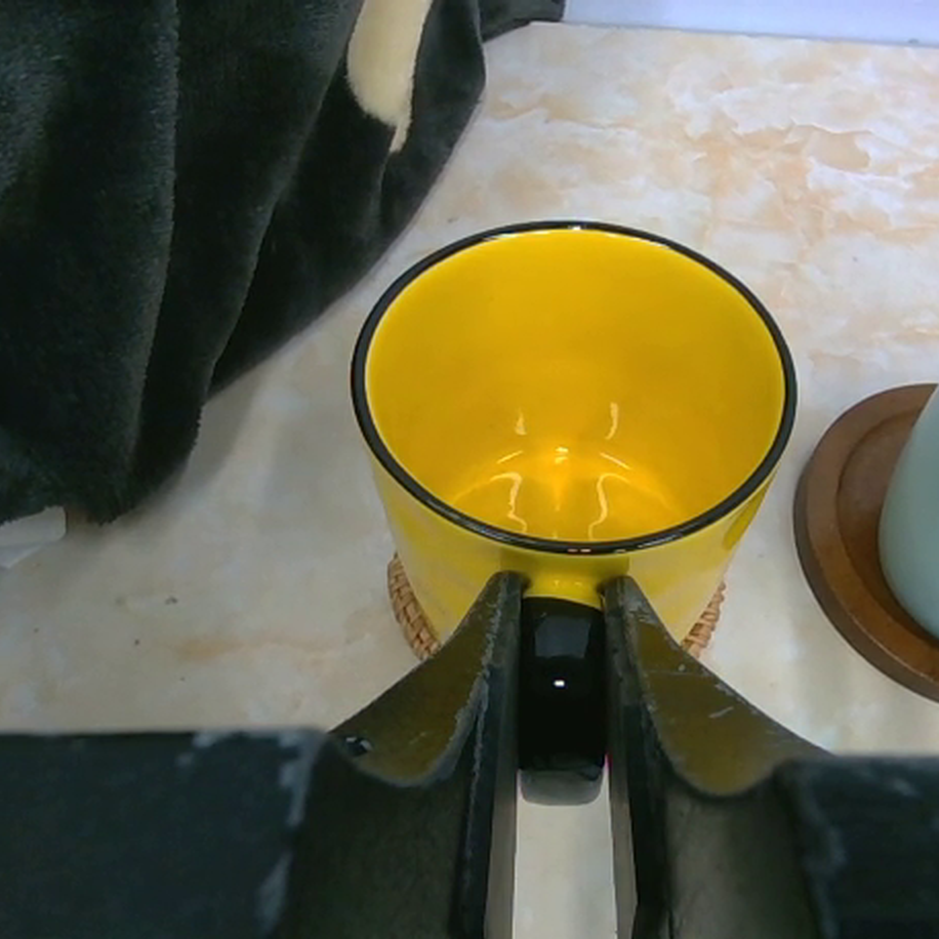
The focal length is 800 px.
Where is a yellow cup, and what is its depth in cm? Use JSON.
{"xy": [573, 390], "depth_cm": 20.9}
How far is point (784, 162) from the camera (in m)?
0.337
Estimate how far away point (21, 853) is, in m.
0.031
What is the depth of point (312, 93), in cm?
21.4
